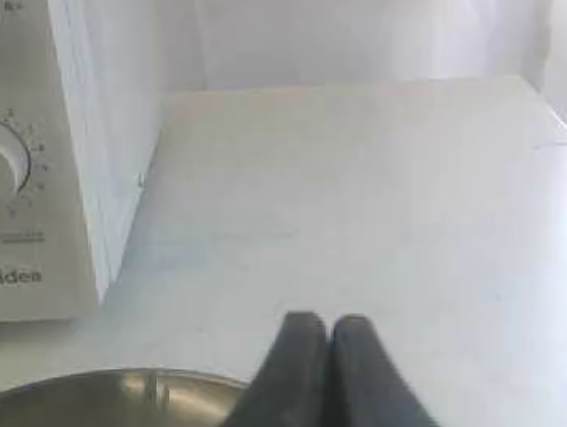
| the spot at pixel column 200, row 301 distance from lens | 0.477 m |
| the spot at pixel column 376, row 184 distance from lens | 0.604 m |
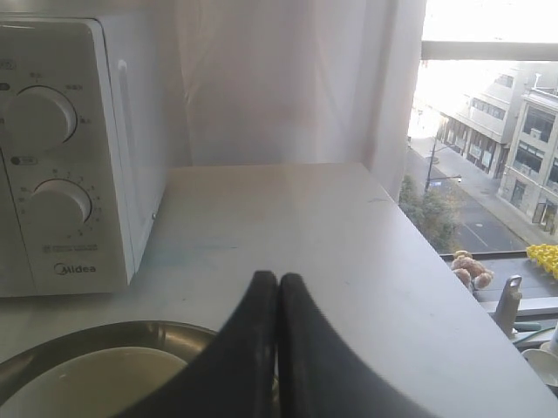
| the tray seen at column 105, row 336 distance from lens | 0.371 m |
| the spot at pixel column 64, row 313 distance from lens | 0.417 m |
